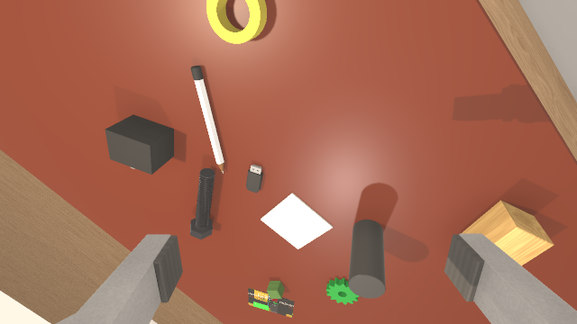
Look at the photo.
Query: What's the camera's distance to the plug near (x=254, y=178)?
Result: 14.0 inches.
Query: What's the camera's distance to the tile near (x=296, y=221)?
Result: 15.1 inches.
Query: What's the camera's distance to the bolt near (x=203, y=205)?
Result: 15.1 inches.
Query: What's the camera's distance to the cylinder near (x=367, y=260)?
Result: 11.8 inches.
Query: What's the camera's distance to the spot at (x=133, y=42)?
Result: 12.2 inches.
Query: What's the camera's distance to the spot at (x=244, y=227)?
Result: 16.6 inches.
